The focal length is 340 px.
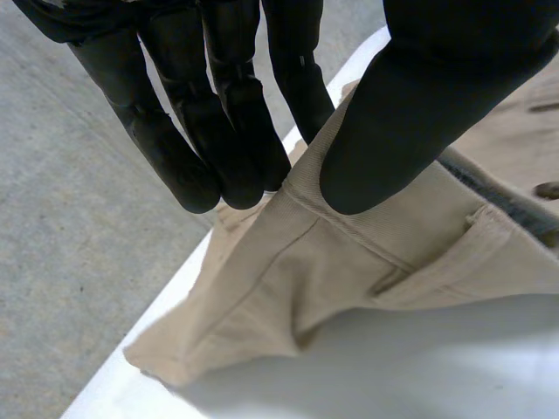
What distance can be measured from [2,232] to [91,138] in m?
0.183

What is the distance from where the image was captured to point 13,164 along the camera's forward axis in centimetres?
48.4

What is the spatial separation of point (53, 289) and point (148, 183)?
0.709 feet

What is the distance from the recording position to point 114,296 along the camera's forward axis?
0.565 metres

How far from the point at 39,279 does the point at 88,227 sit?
0.101 meters

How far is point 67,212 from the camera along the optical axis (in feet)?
1.716

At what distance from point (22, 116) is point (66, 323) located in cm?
31.6

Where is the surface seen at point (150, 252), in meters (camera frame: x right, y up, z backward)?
(-0.224, -0.070, -0.592)

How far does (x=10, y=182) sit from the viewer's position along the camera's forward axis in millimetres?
483

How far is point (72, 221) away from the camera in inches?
20.75

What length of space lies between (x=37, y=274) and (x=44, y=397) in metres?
0.191

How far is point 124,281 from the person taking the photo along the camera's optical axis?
571 millimetres

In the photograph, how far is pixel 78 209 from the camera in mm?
531

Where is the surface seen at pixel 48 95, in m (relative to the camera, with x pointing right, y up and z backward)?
(-0.341, 0.172, -0.500)

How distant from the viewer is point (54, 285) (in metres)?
0.519

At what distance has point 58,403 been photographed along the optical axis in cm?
52.8

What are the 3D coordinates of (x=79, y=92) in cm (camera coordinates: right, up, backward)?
(-30.7, 18.4, -52.0)

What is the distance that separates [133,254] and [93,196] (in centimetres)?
11.3
